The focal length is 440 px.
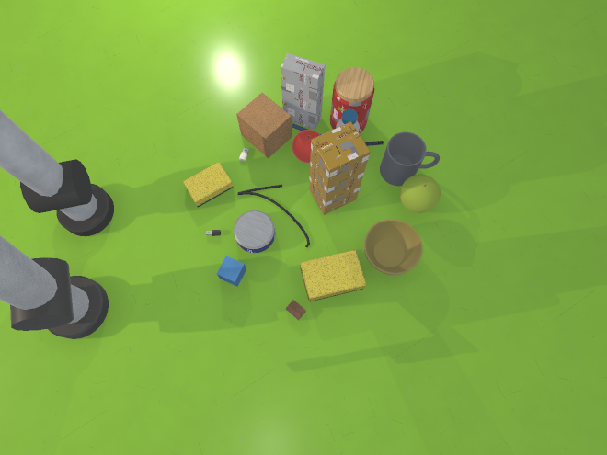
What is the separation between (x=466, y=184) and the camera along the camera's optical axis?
0.978 metres

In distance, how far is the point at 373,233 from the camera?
2.991 ft

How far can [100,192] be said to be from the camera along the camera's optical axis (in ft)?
3.048

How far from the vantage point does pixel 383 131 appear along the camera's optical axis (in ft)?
3.355

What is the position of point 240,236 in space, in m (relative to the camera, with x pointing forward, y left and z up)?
(0.896, 0.129, -0.019)

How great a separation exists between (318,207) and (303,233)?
70 mm

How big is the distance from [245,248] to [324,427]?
0.373m

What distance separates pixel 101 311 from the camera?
0.846 metres

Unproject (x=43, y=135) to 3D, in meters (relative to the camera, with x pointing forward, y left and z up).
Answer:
(1.017, 0.613, 0.217)

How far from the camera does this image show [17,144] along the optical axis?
0.658 m

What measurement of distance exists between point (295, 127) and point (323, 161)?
28.0cm

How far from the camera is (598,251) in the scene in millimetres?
927

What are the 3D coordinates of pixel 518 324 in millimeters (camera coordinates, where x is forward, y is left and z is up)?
(875, -416, -187)

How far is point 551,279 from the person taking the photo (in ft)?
2.971

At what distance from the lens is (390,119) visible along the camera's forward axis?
40.69 inches

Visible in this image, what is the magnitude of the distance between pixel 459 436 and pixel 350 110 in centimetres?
64.1

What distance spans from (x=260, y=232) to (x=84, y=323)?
0.386m
